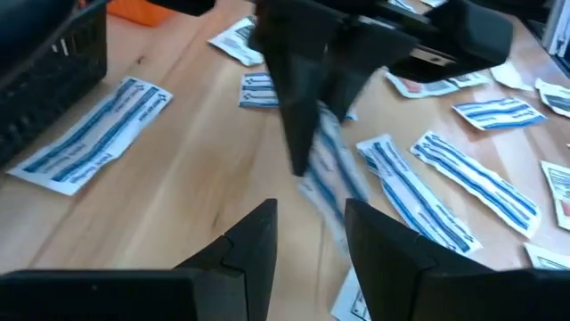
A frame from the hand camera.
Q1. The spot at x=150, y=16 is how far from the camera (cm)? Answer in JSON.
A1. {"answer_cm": 24.0}

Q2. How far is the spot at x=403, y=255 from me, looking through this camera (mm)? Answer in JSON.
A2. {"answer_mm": 65}

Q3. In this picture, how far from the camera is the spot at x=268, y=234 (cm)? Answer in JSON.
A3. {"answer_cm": 8.1}

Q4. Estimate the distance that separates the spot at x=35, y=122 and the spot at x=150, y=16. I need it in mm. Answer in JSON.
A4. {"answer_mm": 137}

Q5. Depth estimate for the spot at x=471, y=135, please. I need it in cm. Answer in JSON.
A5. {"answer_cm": 23.3}

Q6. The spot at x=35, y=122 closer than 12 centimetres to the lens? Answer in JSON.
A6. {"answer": false}

